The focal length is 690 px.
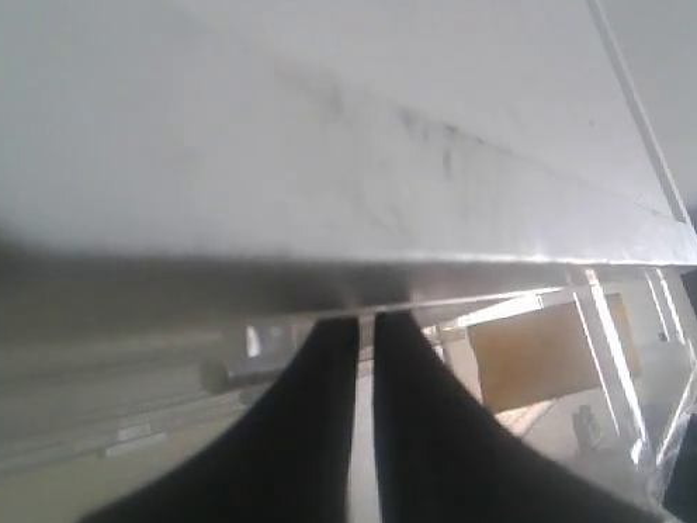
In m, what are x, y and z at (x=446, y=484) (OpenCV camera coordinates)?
(0.009, 0.021, 0.066)

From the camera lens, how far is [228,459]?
0.233 ft

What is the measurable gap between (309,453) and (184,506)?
0.053 feet

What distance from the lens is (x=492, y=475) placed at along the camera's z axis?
6.8 cm

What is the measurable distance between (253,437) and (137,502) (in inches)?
0.69

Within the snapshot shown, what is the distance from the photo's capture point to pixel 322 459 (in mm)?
73

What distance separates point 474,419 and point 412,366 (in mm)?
15

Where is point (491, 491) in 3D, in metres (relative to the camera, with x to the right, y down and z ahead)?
(0.013, 0.021, 0.064)

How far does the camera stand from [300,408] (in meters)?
0.083

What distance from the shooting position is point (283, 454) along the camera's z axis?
0.072 metres

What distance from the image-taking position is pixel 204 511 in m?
0.060

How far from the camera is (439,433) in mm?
78

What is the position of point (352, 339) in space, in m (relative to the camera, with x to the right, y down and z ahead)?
(0.001, 0.012, 0.106)

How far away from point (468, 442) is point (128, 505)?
0.035m

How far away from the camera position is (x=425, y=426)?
0.079 meters

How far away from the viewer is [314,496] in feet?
0.208
